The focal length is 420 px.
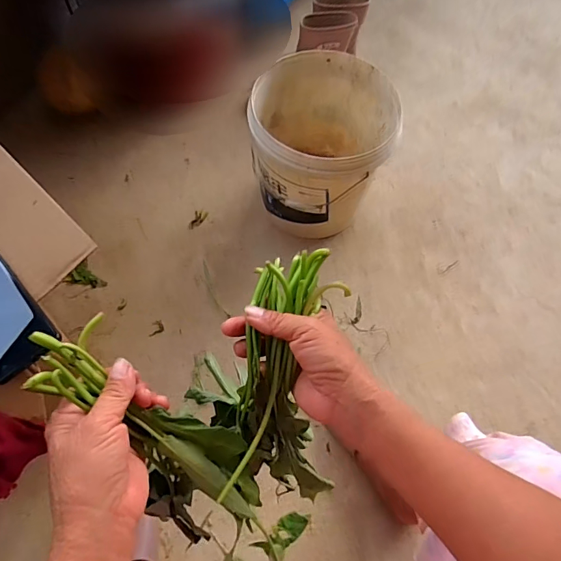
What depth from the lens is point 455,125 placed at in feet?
3.43

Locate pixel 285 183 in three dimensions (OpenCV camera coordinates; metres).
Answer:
(0.009, -0.172, 0.747)

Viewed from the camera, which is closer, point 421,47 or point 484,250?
point 484,250

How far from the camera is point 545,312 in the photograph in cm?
84.8

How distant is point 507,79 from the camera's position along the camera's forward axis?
1120mm

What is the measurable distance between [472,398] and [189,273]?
58.9 cm

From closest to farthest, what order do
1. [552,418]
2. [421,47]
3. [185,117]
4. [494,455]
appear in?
[494,455], [552,418], [185,117], [421,47]

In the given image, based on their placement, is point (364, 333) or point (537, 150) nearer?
point (364, 333)

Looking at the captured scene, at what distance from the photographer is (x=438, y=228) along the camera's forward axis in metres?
0.92

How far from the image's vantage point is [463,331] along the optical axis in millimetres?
825

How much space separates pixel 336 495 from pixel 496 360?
39.8cm

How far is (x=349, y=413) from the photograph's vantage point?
0.974ft

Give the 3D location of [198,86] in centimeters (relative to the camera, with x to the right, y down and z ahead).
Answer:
(-19.7, -46.3, 100.3)

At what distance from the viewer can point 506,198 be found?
0.97 m

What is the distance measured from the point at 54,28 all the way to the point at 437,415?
106.5 centimetres

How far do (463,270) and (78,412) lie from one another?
794mm

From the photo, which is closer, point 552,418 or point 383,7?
point 552,418

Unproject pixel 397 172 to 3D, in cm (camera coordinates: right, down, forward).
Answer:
(27.4, -25.2, 97.6)

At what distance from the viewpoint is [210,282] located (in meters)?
0.84

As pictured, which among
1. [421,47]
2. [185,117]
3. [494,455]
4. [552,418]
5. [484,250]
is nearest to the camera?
[494,455]

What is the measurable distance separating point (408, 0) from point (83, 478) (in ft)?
4.86

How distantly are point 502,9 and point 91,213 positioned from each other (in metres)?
1.35

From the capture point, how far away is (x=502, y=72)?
3.719 feet
